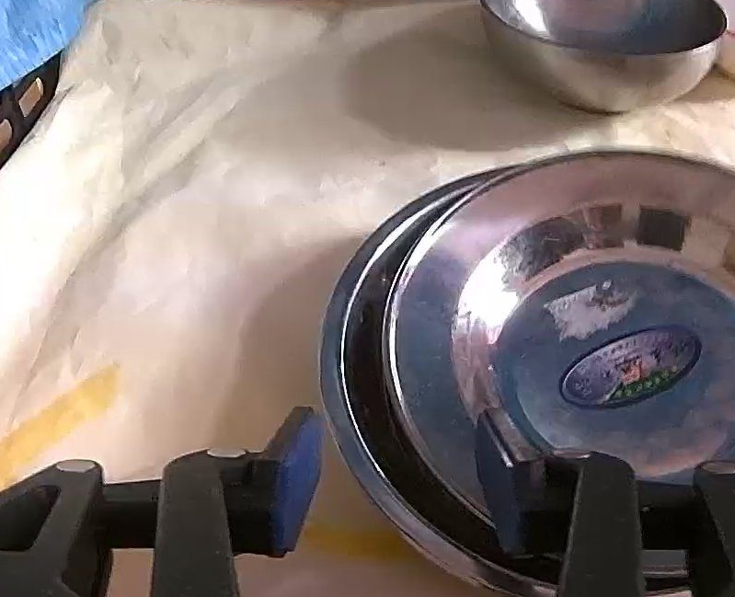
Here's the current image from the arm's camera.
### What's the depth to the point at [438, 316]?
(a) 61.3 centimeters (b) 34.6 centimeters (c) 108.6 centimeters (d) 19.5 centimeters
(d)

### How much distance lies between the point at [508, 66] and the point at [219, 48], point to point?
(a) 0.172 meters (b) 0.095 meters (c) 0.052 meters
(a)

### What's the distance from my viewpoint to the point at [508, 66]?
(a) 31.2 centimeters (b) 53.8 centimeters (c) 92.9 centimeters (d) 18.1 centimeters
(a)

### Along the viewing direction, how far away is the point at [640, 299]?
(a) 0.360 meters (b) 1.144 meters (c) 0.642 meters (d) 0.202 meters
(d)

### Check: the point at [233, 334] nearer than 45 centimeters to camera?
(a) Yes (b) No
(a)

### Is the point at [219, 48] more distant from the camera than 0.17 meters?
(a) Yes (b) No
(a)

